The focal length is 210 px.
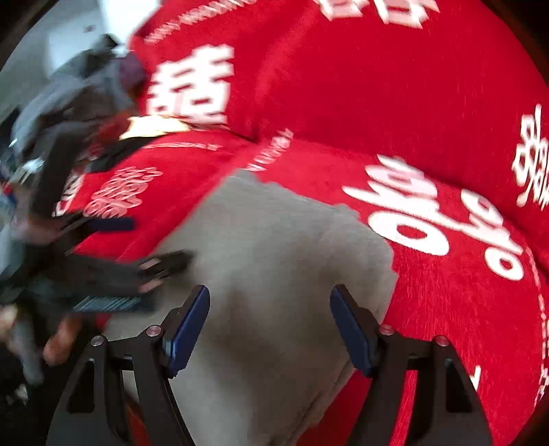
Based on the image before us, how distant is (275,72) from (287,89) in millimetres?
51

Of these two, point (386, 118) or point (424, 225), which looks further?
point (386, 118)

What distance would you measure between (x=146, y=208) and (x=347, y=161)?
1.231 feet

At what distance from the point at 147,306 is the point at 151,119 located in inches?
27.09

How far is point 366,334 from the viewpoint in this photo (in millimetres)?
72

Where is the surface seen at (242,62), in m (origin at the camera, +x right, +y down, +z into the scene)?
(-0.064, -0.402, 0.373)

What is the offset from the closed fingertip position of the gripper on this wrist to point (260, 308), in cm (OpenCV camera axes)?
(-0.7, 1.5, 1.0)

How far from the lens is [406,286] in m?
0.17

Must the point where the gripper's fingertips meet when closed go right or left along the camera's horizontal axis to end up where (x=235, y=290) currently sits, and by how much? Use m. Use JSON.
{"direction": "left", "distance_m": 0.027}

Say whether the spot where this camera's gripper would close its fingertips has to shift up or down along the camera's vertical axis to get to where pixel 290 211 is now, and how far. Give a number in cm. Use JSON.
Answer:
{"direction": "up", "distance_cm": 5.8}

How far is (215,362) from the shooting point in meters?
0.12

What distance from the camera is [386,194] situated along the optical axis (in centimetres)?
27.7

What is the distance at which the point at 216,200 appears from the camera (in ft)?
0.73

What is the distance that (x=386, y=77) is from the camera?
23.5 cm

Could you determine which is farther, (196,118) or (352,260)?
(196,118)

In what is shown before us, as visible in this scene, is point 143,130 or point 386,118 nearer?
point 386,118

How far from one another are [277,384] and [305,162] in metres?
0.34

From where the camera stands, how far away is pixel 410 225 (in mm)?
228

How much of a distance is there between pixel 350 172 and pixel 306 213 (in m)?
0.18

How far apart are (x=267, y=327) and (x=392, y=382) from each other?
0.307 feet

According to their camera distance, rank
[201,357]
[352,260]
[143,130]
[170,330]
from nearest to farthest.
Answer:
[170,330] → [201,357] → [352,260] → [143,130]

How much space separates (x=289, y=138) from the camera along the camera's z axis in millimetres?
431

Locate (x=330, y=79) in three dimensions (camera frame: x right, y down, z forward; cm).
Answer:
(10.8, -27.4, 29.0)

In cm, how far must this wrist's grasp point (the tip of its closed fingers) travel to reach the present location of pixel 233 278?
4.1

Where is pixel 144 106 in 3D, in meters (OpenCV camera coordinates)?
(-0.451, -0.462, 0.563)

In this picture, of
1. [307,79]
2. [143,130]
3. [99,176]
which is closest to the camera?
[307,79]

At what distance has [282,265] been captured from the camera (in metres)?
0.16
